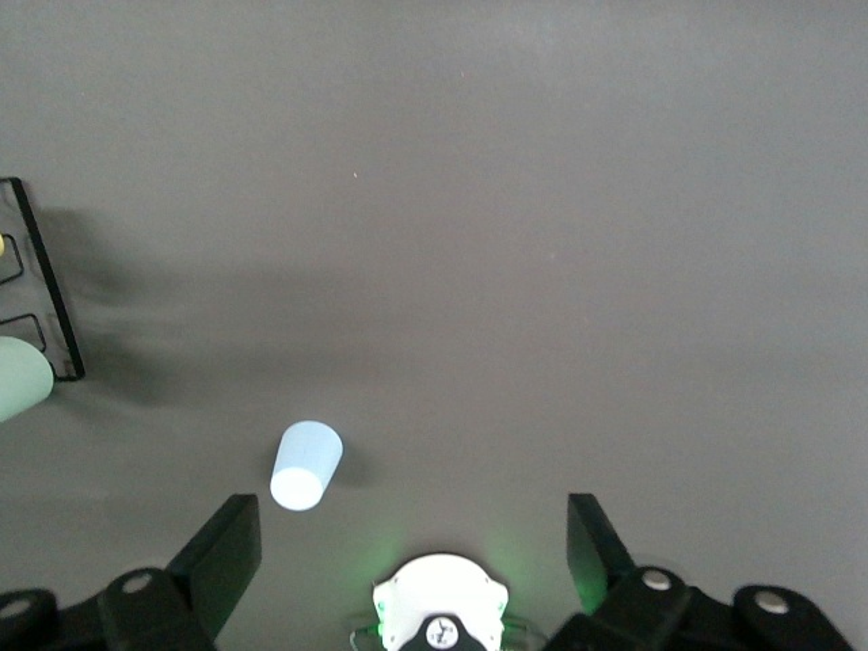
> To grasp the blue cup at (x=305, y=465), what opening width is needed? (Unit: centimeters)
7 cm
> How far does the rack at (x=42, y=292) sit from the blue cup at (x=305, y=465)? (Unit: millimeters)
347 mm
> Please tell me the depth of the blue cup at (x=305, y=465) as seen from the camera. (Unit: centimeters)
57 cm
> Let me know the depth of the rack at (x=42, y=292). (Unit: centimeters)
57 cm
